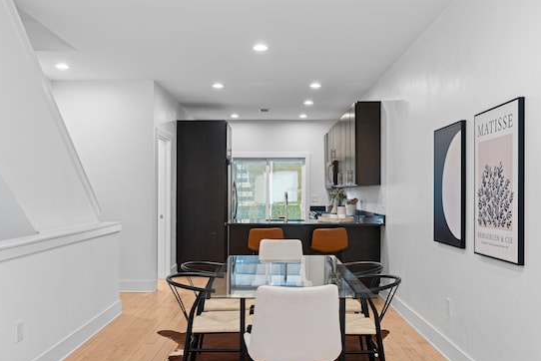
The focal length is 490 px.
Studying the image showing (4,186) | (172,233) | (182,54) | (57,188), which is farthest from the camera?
(172,233)

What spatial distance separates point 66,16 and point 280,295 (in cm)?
301

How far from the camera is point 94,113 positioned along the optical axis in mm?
6028

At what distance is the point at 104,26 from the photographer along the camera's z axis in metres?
4.14

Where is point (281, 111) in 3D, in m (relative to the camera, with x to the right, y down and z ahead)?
(0.20, -1.19, 8.49)

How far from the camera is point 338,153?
7247mm

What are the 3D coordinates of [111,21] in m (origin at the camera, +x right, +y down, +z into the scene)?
(-1.31, -1.31, 4.01)

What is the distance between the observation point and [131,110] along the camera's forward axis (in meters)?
6.05

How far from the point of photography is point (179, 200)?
7190 mm

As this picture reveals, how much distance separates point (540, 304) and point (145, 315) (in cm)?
369

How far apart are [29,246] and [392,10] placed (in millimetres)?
3110

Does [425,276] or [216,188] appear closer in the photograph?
[425,276]

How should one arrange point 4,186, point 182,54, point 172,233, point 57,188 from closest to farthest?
point 4,186, point 57,188, point 182,54, point 172,233

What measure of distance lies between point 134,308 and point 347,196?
4471mm

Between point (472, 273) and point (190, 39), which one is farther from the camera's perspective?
point (190, 39)

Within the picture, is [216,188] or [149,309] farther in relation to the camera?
[216,188]

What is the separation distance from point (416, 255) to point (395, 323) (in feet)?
2.41

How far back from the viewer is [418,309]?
446cm

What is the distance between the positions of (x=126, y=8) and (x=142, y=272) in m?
3.44

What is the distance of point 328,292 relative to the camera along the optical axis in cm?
223

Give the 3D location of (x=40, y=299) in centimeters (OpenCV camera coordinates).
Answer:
(-155, 80, 325)

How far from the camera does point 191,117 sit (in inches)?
345

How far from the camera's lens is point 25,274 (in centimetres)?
306
